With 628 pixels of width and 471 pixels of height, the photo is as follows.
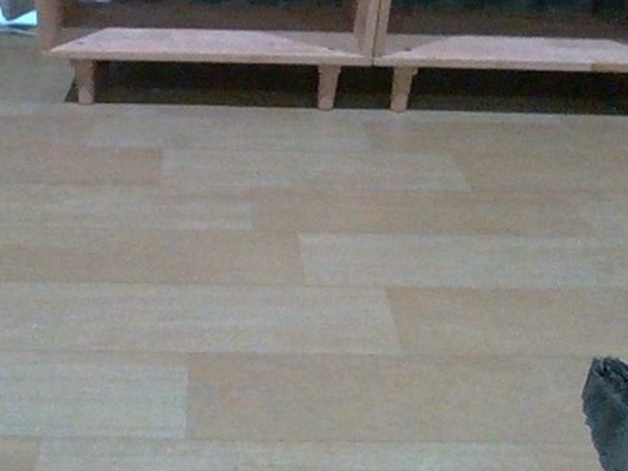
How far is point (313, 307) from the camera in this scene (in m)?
0.947

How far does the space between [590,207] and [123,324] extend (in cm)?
73.9

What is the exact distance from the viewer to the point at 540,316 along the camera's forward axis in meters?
0.977

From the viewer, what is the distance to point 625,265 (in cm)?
109.5

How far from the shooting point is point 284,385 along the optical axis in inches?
32.65

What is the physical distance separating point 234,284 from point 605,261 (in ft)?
1.684

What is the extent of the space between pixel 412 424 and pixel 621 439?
728mm

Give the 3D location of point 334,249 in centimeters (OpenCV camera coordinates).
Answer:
(2.5, 1.9, 105.5)

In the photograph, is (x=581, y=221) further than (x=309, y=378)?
Yes

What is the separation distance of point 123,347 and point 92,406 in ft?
0.311

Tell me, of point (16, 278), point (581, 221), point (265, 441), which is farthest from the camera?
point (581, 221)

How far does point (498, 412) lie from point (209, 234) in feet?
1.456

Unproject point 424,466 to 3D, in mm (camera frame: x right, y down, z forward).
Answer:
(103, 221, 756)

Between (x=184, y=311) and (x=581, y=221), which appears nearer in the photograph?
(x=184, y=311)

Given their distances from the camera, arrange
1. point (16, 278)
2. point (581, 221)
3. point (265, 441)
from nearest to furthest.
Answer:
point (265, 441)
point (16, 278)
point (581, 221)

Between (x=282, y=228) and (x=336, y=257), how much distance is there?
0.311 feet

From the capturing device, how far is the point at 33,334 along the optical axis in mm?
849

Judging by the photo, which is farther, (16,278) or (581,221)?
(581,221)

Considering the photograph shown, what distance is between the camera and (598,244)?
113.1 centimetres

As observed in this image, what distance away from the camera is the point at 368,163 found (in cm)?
128.0

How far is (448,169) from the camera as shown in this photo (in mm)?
1285

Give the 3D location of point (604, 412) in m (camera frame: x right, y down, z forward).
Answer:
(0.037, 0.023, 0.105)

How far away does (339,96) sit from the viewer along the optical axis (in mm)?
1511
